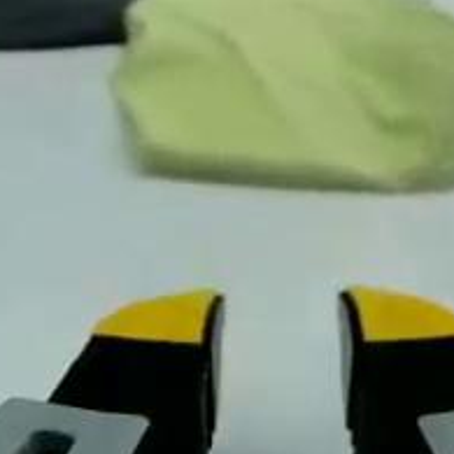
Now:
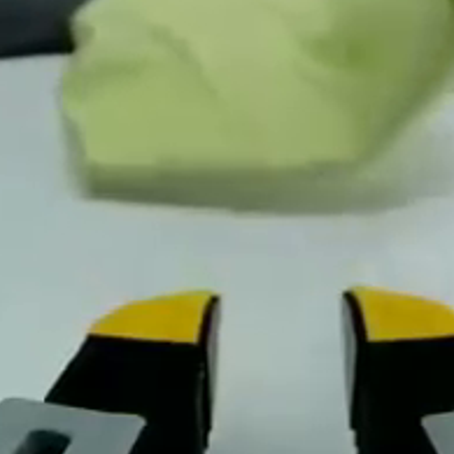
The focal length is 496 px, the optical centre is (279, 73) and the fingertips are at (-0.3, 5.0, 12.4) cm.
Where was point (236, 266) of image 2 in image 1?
[279, 250]
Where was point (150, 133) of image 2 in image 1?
[202, 121]
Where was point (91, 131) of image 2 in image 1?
[147, 116]
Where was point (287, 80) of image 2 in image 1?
[334, 76]
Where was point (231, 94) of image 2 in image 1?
[280, 87]
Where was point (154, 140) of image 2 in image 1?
[206, 127]
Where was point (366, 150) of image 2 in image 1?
[411, 144]
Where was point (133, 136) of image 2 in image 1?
[188, 122]
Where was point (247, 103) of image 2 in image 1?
[294, 95]
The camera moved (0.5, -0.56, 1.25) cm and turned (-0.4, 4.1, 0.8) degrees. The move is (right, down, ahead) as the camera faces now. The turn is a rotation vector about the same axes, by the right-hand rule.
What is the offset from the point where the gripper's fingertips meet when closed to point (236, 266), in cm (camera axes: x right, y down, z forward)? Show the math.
Same point in image 1: (279, 250)
Lens distortion: too large to triangulate
Depth ≈ 19.0 cm
Right of the camera ≈ -1.8 cm
Down from the camera ≈ 7.8 cm
Offset = (right, down, depth) − fingertips = (-1.8, 7.8, 19.0) − (-0.3, 5.0, 12.4) = (-1.5, 2.8, 6.6) cm
Would closing now pinch that exact spot? no
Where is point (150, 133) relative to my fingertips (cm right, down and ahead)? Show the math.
Same point in image 1: (202, 121)
Lens distortion: too large to triangulate
Depth ≈ 22.5 cm
Right of the camera ≈ -6.0 cm
Down from the camera ≈ 2.8 cm
Offset = (right, down, depth) − fingertips = (-6.0, 2.8, 22.5) − (-0.3, 5.0, 12.4) = (-5.7, -2.2, 10.1) cm
Would closing now pinch that exact spot? no
